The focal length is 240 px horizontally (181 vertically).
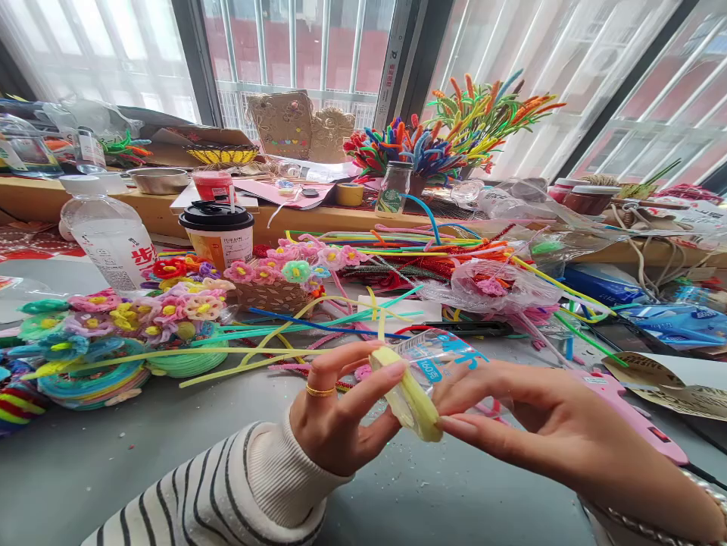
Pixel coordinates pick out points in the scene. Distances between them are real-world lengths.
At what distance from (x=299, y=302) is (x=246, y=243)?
0.133 m

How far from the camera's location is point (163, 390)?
0.763ft

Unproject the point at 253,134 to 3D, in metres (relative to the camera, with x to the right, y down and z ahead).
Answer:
(-0.423, -0.704, 0.878)

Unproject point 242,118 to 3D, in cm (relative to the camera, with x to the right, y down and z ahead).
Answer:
(-45.9, -77.6, 86.1)

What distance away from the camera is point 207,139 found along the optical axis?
705mm

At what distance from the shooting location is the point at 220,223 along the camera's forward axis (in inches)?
11.20

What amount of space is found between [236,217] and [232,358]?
0.757 feet

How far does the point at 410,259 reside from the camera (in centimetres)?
43.3

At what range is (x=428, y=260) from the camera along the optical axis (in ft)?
1.388

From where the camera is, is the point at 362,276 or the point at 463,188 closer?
the point at 362,276

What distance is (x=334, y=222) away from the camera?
1.528 feet

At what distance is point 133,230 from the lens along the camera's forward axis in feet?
0.843

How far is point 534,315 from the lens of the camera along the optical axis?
0.393 m

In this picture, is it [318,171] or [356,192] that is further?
[318,171]

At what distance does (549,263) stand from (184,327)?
604 millimetres

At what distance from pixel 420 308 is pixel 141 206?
0.692 meters

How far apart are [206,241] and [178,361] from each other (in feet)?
0.600

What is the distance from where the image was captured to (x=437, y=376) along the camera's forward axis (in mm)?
134

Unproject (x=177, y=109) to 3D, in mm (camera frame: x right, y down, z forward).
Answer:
(-684, -800, 820)

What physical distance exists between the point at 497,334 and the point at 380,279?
0.719ft

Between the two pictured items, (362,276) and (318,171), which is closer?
(362,276)
